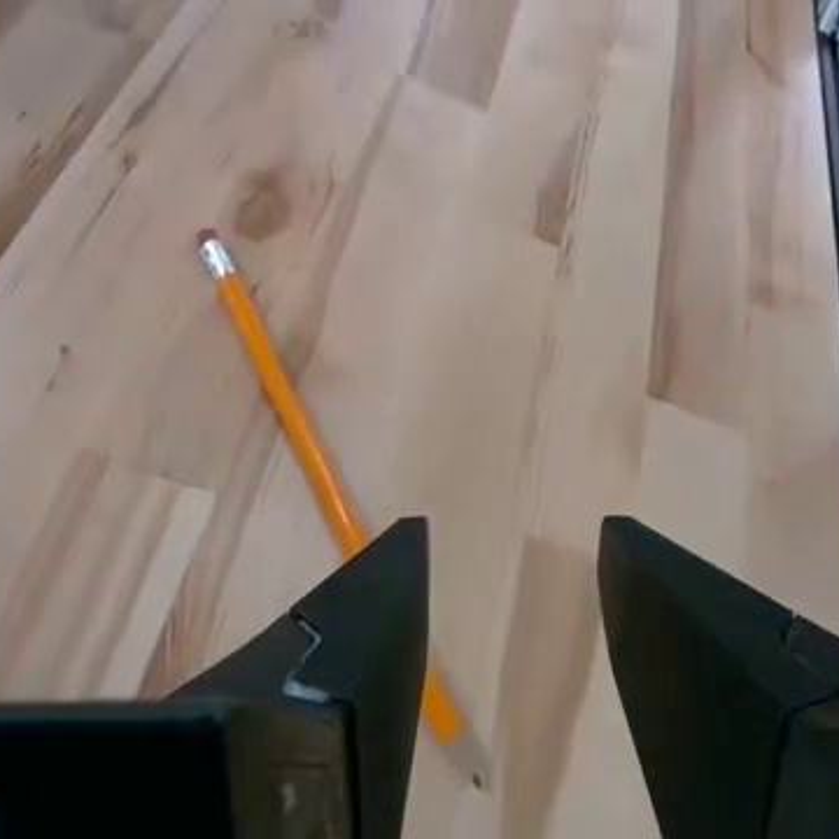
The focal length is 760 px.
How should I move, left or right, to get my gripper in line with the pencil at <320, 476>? In the photo, the pencil at <320, 476> is found to the left of the gripper.
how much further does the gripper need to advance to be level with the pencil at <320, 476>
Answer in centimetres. The axial distance from the jaws to the pencil at <320, 476> is 11.3 centimetres.
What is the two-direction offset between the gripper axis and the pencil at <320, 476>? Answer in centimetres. The sideways and vertical offset from the gripper's axis to the pencil at <320, 476> is 5.2 centimetres to the left and 3.7 centimetres down.
